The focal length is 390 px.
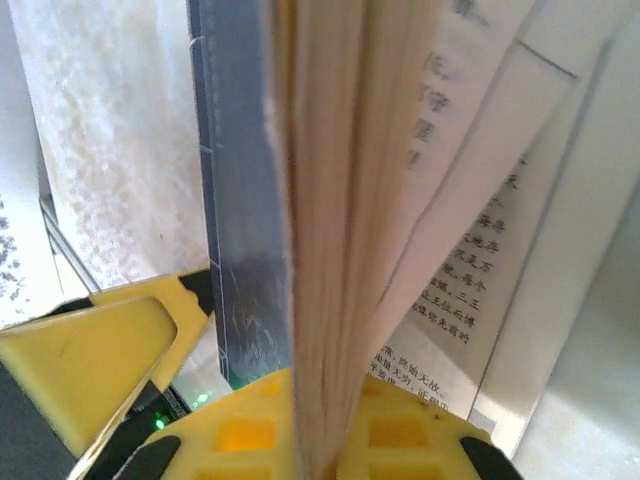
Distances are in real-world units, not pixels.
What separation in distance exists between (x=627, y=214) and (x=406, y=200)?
42 millimetres

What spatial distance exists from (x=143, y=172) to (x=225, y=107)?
110 mm

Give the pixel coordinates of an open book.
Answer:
[330, 200]

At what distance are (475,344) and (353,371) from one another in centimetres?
4.4

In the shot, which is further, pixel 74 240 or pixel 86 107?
pixel 74 240

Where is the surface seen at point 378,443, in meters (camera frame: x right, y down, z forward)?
(0.009, 0.031, 0.061)

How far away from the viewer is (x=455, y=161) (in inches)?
3.43

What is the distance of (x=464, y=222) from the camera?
90 mm

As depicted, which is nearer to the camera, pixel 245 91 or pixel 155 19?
pixel 245 91

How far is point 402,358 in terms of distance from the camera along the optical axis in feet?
0.386

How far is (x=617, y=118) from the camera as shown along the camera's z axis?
65mm

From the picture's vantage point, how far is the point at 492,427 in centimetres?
10.3

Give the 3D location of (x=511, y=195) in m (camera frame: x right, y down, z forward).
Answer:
(0.040, -0.010, 0.081)

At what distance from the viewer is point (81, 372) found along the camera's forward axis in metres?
0.101

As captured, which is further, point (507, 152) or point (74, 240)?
point (74, 240)

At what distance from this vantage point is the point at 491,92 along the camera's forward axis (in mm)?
78

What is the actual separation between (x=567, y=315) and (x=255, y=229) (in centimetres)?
9.2

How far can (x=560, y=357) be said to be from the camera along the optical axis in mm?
84
